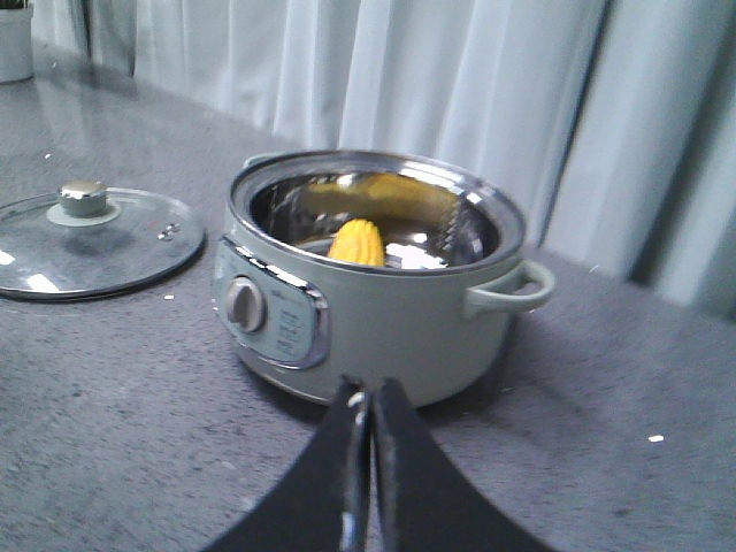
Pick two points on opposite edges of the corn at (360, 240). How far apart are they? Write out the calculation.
True size ≈ 4.4 cm
Endpoints: (335, 236), (382, 245)
Size in pixels = √((382 - 335)² + (245 - 236)²) = 48 px
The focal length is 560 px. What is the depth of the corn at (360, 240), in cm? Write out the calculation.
Distance = focal length × true size / size in pixels = 560 × 4.4 / 48 = 51.3 cm
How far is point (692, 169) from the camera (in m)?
0.636
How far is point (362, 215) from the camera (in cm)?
55.8
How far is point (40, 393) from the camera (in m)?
0.400
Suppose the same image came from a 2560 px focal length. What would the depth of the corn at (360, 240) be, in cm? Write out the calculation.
Distance = focal length × true size / size in pixels = 2560 × 4.4 / 48 = 234.7 cm
